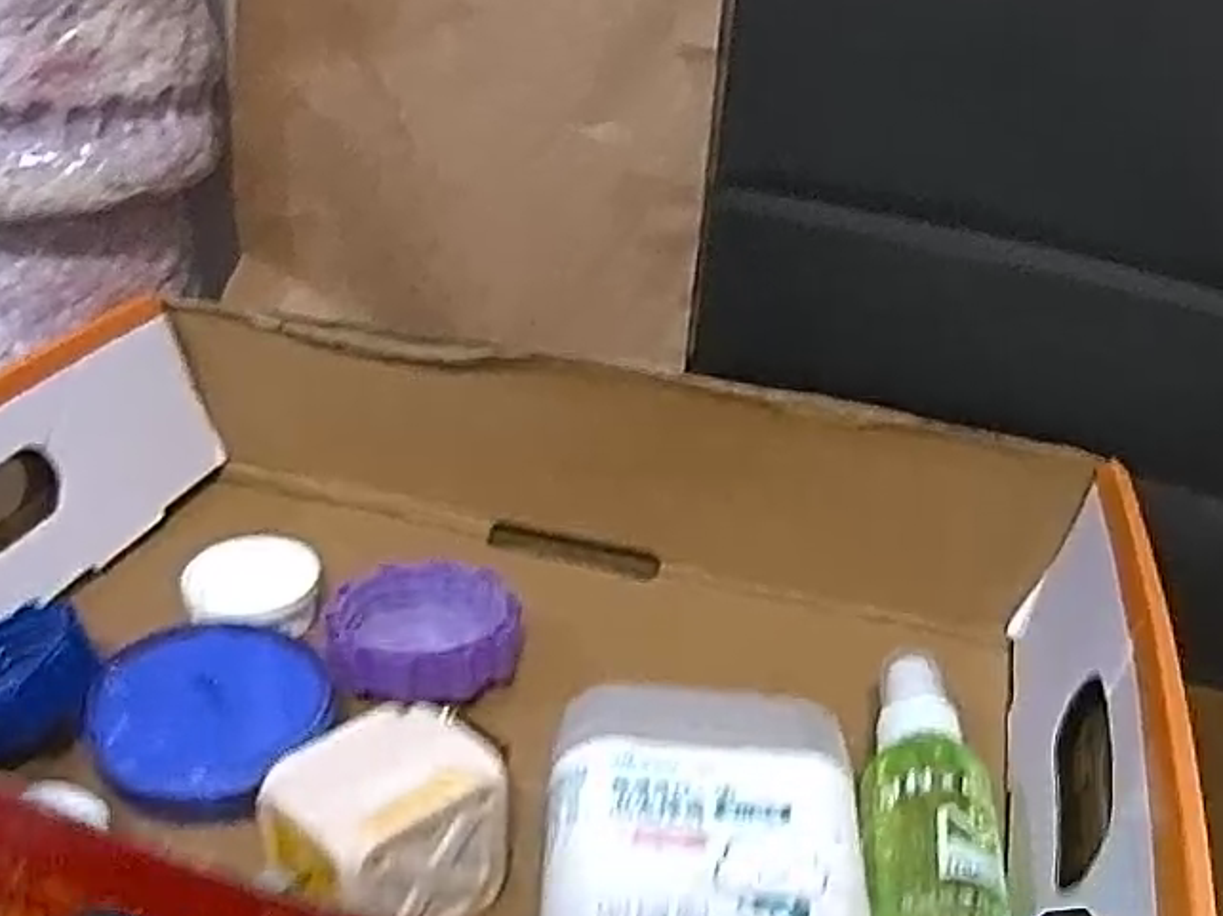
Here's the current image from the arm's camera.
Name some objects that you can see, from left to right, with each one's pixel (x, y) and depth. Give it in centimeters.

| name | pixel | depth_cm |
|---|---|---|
| blue plastic lid | [183, 722] | 27.4 |
| white plastic lid | [263, 579] | 33.0 |
| purple plastic lid | [429, 631] | 30.5 |
| white plastic lid | [917, 701] | 28.6 |

